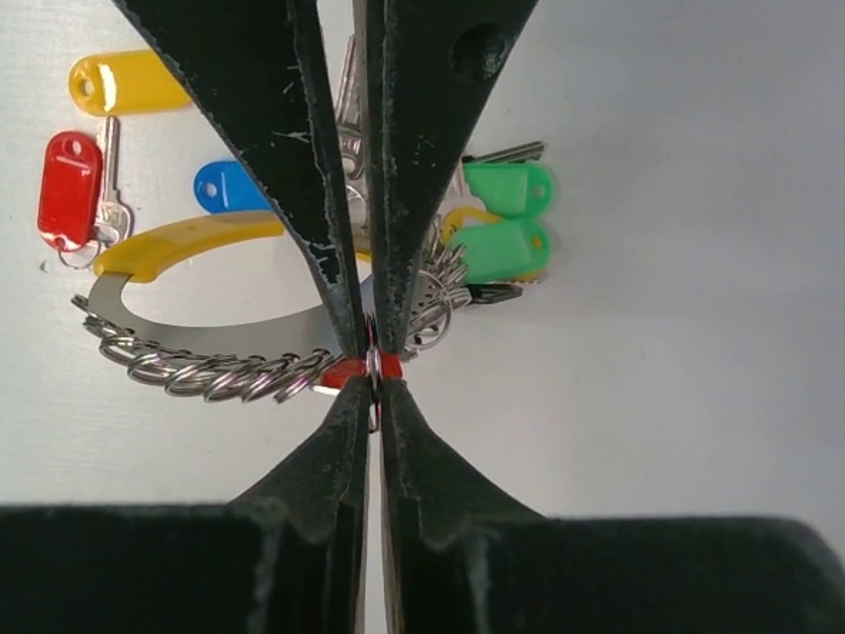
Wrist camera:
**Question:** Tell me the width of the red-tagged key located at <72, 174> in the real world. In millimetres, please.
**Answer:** Around 24 millimetres across.

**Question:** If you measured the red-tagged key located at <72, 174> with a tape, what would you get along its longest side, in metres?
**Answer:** 0.049 metres.

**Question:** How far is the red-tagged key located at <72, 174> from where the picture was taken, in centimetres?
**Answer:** It's about 24.4 centimetres away.

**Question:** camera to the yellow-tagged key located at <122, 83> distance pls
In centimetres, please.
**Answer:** Looks like 23.2 centimetres.

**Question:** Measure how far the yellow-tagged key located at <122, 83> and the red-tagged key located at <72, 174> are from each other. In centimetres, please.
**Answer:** That's roughly 4.2 centimetres.

